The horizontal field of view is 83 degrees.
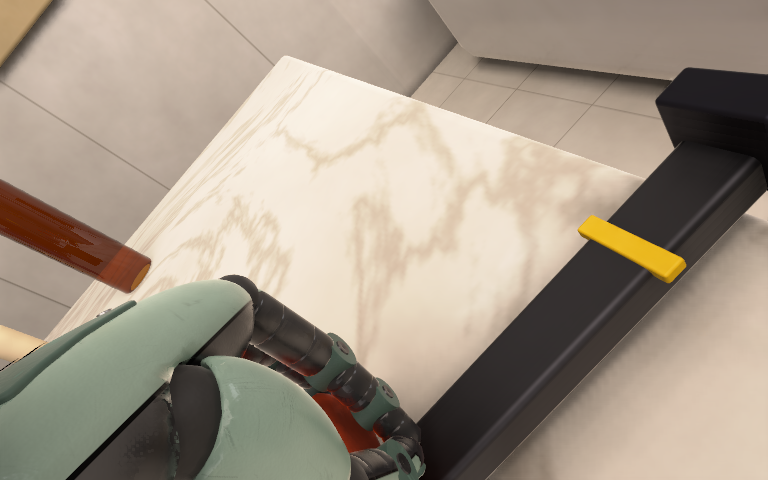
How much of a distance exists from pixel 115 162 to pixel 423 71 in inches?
47.67

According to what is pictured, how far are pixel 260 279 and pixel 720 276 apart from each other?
314 mm

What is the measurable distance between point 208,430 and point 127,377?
15mm

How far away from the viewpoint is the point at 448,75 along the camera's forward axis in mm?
1679

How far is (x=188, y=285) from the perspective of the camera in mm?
100

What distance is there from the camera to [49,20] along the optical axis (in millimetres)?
1297

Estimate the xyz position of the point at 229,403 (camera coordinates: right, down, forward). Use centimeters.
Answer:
(-2.5, 2.7, 7.1)

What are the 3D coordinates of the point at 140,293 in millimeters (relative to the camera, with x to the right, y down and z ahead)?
(-334, 73, 598)

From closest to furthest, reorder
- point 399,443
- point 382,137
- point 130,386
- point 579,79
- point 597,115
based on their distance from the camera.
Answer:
point 130,386 → point 399,443 → point 382,137 → point 597,115 → point 579,79

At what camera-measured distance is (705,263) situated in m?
0.147

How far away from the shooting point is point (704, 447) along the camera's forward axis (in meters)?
0.122

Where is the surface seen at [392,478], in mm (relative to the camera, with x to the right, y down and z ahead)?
(2, 59, 108)

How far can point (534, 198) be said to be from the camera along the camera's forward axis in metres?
0.214

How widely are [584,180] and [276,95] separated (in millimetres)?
600

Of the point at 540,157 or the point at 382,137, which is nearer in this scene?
the point at 540,157

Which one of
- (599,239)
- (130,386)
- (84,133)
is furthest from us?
(84,133)

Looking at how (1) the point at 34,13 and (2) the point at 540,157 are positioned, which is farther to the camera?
(1) the point at 34,13

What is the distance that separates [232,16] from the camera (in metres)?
1.467

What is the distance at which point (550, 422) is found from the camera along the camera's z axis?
0.152 metres

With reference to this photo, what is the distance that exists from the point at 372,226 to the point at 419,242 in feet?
0.174

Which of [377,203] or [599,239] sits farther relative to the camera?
[377,203]

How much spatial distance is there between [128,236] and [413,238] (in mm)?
1686

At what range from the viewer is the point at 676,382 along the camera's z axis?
0.134 meters
